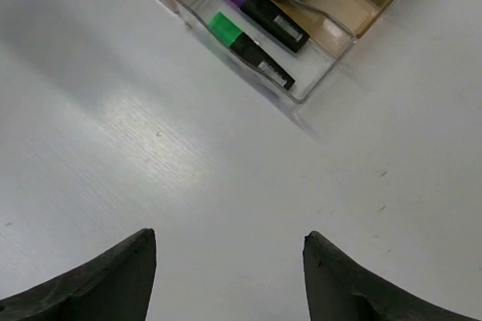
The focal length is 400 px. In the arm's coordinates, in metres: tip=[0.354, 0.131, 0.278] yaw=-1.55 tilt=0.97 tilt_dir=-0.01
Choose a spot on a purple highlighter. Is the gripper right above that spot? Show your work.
Purple highlighter: pixel (260, 8)
Where the gripper would land: (227, 232)
Gap right in the image ~ 0.031 m
Gap up in the image ~ 0.223 m
Image right, in the arm's axes = (cos(yaw), sin(yaw)) = (cos(-1.55), sin(-1.55)) = (0.021, -1.000)
Image up, in the arm's axes = (-sin(yaw), cos(yaw)) = (1.000, 0.021)
Move = gap right * image right + gap up * image up = 0.031 * (0.021, -1.000) + 0.223 * (1.000, 0.021) = (0.224, -0.026) m
Goal = tip + move = (0.354, 0.131) + (0.224, -0.026) = (0.578, 0.105) m
Distance to move = sqrt(0.224**2 + (-0.026)**2) = 0.226 m
Lined up (within 0.02 m)? 0.226 >= 0.02, so no
